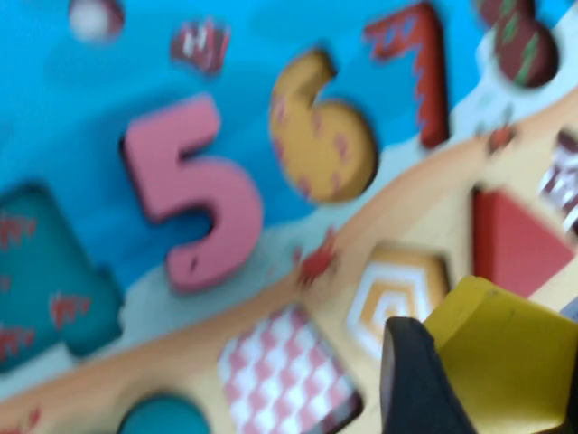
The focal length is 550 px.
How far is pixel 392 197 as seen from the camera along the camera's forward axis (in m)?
0.148

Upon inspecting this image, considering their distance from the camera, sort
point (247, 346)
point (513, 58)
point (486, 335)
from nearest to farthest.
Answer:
point (486, 335)
point (247, 346)
point (513, 58)

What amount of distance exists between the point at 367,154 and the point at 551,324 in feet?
0.204

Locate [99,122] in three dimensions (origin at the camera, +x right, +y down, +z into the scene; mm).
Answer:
(-42, -22, 121)

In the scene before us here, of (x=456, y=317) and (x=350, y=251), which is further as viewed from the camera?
(x=350, y=251)

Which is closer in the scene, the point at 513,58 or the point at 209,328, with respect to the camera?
the point at 209,328

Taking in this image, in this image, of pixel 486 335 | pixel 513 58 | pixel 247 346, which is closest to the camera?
pixel 486 335

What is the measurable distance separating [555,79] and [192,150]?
12.0 centimetres

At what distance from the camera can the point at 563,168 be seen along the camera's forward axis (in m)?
0.172

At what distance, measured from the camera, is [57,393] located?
114 mm

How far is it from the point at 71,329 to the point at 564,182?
0.147m

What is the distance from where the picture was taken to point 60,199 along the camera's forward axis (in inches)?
4.58

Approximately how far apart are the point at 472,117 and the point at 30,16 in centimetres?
11.7

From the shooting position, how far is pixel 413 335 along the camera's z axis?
0.103 meters

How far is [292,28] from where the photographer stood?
5.54 inches

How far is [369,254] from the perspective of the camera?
144mm

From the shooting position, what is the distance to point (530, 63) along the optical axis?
0.563 ft

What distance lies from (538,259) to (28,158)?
13.7 cm

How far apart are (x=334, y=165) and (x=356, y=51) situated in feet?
0.104

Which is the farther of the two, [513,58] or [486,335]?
[513,58]

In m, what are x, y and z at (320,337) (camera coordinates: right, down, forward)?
(0.007, 0.029, 0.139)

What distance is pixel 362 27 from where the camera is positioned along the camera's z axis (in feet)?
0.490

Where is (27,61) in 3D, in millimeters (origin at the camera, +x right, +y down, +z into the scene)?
(-55, -34, 116)
